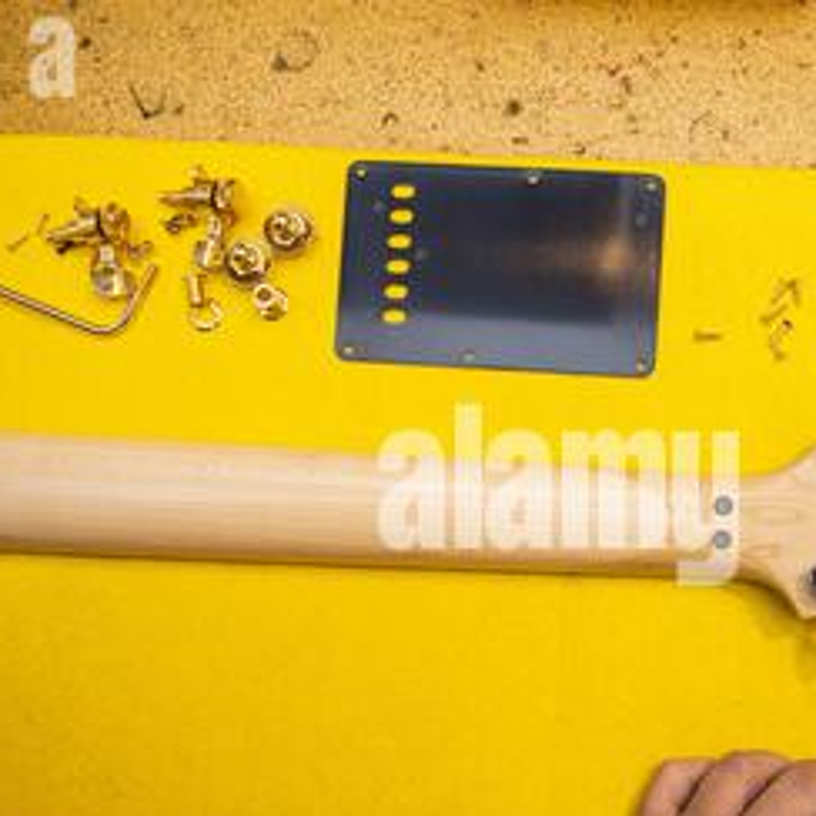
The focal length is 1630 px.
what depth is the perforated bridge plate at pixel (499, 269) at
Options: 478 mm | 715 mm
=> 715 mm
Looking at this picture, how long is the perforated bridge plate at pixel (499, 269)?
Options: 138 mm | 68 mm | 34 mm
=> 138 mm
